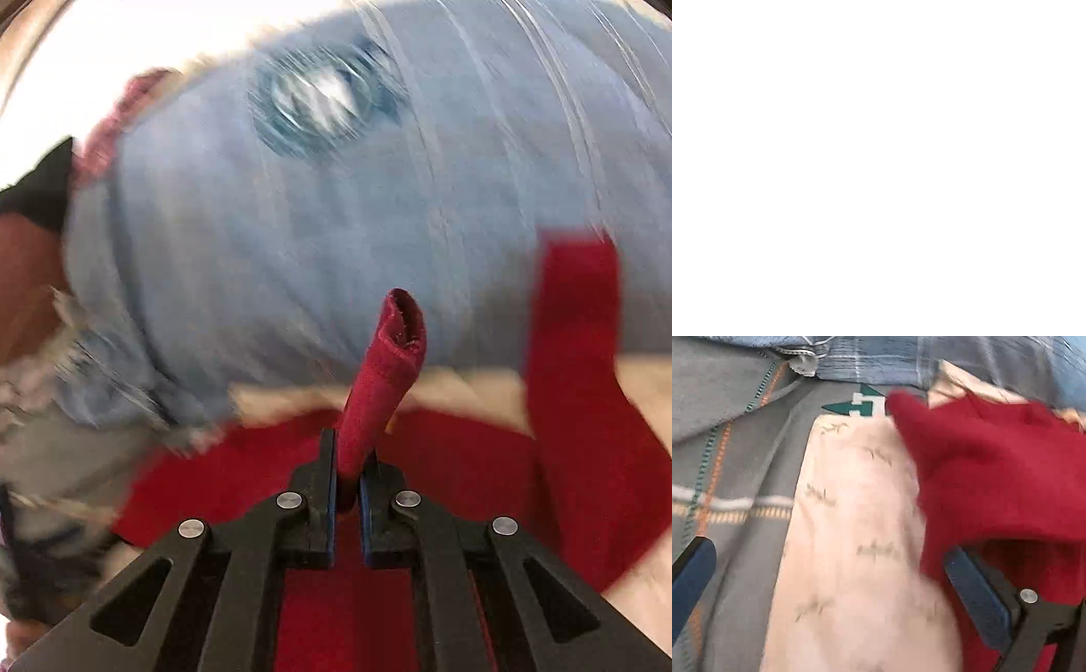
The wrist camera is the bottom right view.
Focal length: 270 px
Along the viewing direction, how far away is the cream leaf-print cloth @ 856,567? Tell me briefly.
Answer:
Close to 16 centimetres.
Taking 40 centimetres as the threshold, is pixel 795,384 beyond it from the camera?
Answer:
No
How far back from the lens is pixel 741,406? Tell me briefly.
Answer:
I'd estimate 16 centimetres.
